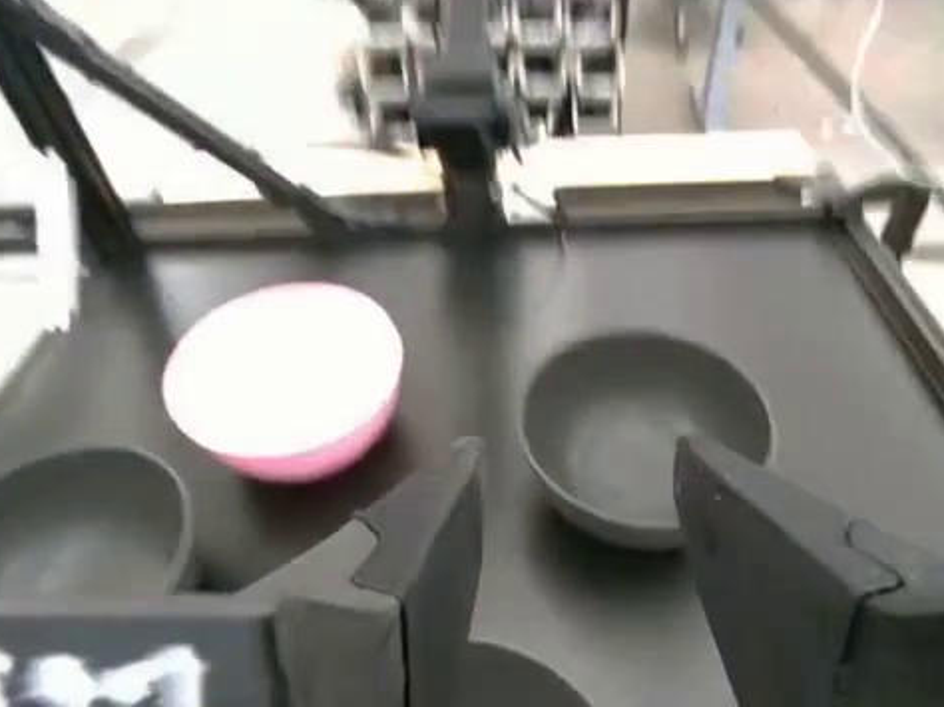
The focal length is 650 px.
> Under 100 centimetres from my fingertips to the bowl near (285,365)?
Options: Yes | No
Yes
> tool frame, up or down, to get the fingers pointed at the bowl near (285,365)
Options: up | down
down
